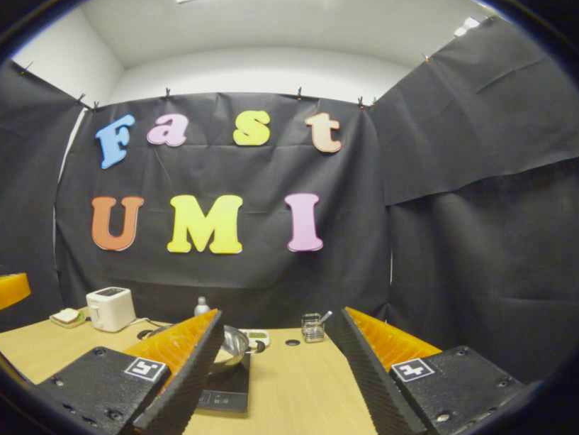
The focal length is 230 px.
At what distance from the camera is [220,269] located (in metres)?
1.008

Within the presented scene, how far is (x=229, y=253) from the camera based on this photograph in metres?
1.033

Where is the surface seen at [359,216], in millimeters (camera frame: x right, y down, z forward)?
(354, -6, 1114)

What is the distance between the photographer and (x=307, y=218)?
1.093 metres

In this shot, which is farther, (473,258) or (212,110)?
(212,110)

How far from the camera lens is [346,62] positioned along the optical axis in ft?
5.165

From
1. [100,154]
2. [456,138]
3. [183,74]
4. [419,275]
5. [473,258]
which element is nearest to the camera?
[473,258]

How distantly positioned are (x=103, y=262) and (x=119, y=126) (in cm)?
92.6

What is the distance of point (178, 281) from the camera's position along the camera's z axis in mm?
954

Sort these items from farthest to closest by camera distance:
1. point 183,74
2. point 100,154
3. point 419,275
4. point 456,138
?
point 183,74 → point 100,154 → point 419,275 → point 456,138

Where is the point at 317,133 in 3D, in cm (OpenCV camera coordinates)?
(16.1, -53.9, 121.3)

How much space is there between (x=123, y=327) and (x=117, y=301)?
13.9cm

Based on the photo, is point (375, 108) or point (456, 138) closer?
point (456, 138)

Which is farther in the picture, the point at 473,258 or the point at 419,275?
the point at 419,275

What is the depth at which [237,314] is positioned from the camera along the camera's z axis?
3.177 feet

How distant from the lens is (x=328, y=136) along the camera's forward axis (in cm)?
121.6

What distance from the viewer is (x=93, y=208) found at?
88.9 cm

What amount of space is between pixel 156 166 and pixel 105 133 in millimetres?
534

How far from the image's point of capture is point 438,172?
2.504 feet

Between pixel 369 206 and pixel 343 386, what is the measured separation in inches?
37.08

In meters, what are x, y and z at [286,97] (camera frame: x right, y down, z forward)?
(-0.009, -0.865, 1.267)

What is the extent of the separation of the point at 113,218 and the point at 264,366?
1046 mm

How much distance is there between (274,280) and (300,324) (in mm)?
283
